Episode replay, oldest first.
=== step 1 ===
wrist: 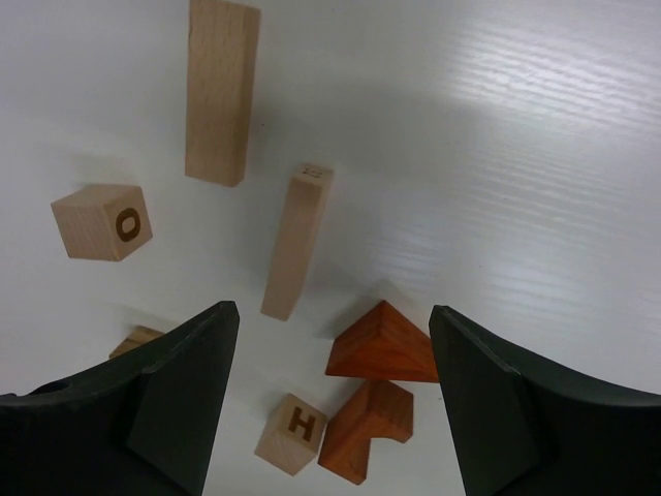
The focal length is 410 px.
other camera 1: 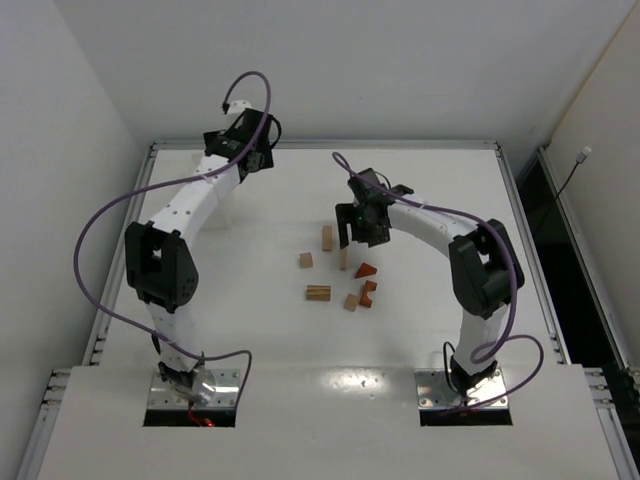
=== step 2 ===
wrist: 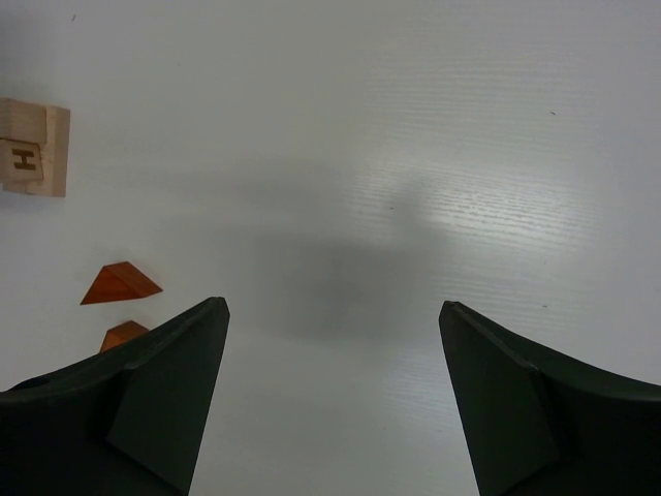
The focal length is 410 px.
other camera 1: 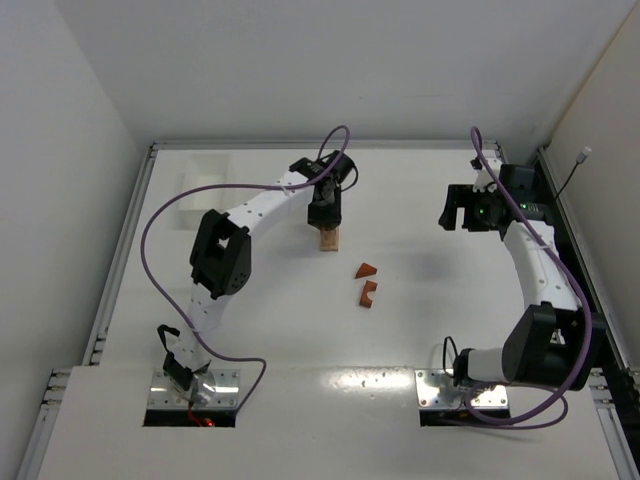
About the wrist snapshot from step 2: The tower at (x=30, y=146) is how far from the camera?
About 32.3 centimeters
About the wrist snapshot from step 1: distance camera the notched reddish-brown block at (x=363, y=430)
About 22.0 centimeters
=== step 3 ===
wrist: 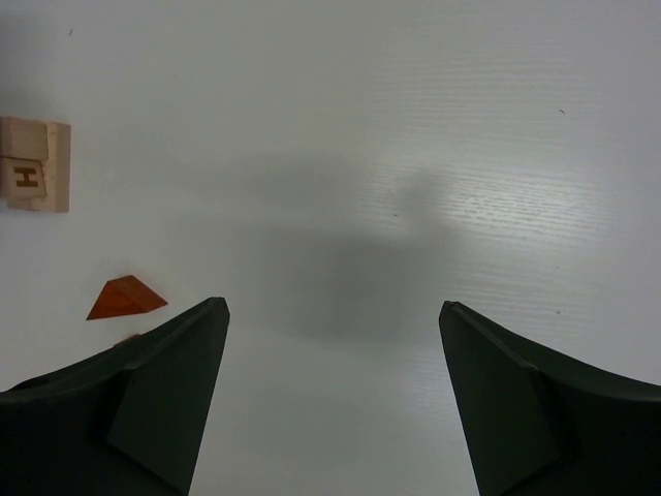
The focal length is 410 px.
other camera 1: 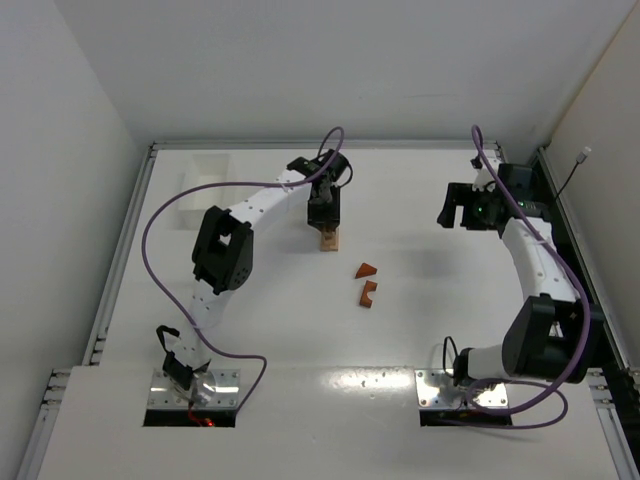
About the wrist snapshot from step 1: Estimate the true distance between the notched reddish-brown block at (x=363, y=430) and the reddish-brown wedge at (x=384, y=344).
About 5.9 centimeters
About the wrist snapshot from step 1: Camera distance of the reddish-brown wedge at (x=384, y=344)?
About 19.4 centimeters
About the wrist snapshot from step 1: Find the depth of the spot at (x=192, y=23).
About 15.8 centimeters
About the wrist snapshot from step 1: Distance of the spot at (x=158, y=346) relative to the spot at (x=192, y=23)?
About 12.9 centimeters
